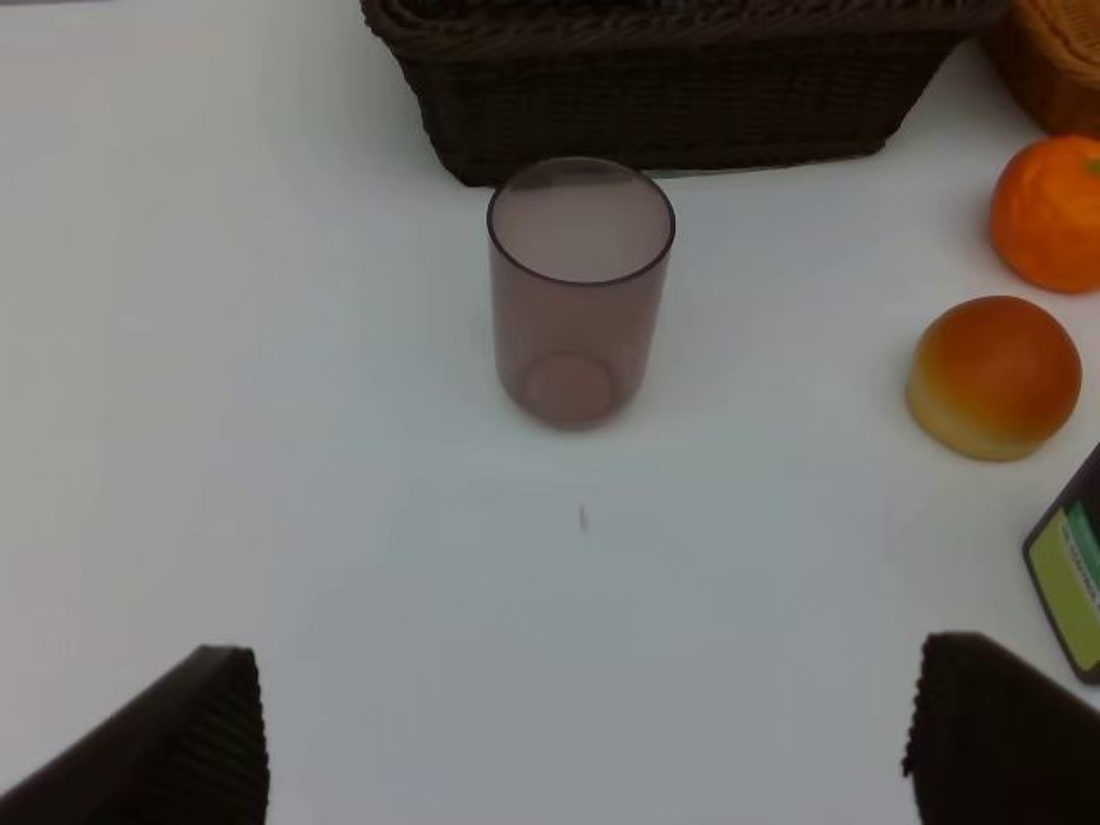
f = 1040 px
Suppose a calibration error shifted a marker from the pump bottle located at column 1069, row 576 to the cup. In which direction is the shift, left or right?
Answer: Left.
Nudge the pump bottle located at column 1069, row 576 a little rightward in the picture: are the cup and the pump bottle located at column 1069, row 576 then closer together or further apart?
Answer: Further apart.
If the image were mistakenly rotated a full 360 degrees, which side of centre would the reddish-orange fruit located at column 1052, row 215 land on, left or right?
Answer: Right.
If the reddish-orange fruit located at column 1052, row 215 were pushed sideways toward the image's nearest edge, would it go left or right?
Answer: Right.
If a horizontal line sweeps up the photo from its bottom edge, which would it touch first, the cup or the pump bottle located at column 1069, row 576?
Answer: The pump bottle.
